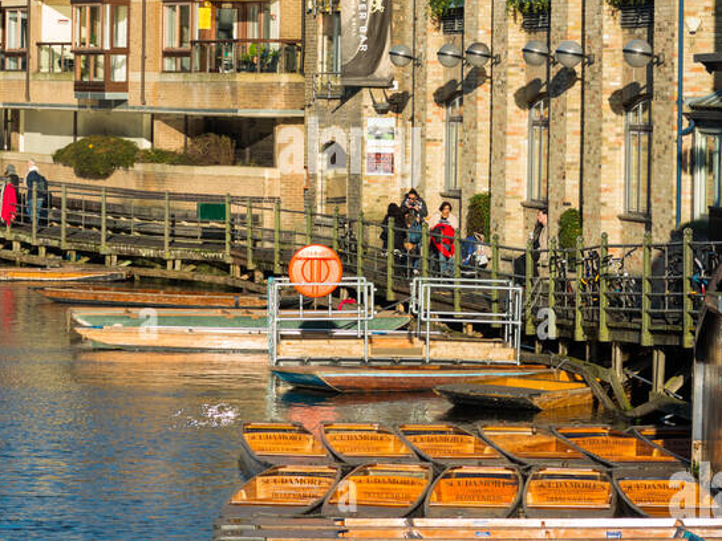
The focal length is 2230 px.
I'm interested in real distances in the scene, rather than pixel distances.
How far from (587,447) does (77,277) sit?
29474mm

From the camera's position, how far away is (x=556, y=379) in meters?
35.9

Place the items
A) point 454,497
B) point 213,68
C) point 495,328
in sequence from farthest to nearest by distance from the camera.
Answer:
point 213,68 → point 495,328 → point 454,497

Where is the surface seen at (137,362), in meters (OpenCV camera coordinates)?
(-4.12, 1.70, 41.16)

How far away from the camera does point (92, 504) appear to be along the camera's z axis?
27.5 meters

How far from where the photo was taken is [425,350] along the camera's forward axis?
3830cm

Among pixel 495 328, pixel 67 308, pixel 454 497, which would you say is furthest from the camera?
pixel 67 308

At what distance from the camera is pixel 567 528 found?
73.6ft

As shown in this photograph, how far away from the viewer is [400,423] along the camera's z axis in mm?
34354

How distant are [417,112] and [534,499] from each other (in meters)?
28.5

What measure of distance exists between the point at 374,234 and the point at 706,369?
88.3ft

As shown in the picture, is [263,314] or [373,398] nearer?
[373,398]

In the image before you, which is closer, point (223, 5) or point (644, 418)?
point (644, 418)

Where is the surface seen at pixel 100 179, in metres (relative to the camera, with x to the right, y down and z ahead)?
(-7.32, -2.55, 62.57)

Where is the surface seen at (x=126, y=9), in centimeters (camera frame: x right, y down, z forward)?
(-712, -792, 6760)

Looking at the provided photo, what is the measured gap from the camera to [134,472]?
29.8 m

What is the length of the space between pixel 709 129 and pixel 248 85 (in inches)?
960

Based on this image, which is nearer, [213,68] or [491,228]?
[491,228]

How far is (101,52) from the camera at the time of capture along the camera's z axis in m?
66.9

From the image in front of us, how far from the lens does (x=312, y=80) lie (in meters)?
59.6

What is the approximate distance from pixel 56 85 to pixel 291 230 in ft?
63.6

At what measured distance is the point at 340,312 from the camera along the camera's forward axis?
42.4 meters

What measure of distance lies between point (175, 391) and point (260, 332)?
235 inches
